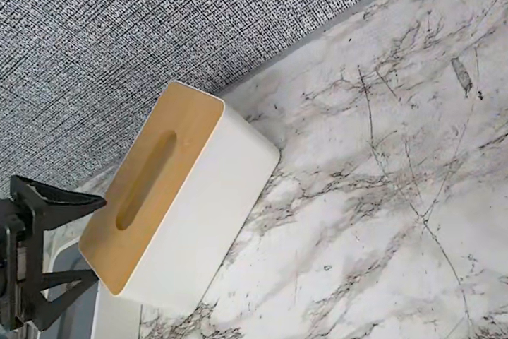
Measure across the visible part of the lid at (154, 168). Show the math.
True size ~ 20.3 cm
Edges: (96, 272), (199, 91)
Size in pixels = sqrt((199 - 96)**2 + (272 - 91)**2) = 208 px
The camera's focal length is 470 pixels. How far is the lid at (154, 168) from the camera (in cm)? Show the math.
Depth = focal length * true size / size in pixels = 470 * 20.3 / 208 = 45.9 cm
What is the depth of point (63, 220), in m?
0.416
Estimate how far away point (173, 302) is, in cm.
50.1
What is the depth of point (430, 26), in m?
0.474
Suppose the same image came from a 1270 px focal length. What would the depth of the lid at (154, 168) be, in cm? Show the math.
Depth = focal length * true size / size in pixels = 1270 * 20.3 / 208 = 123.9 cm
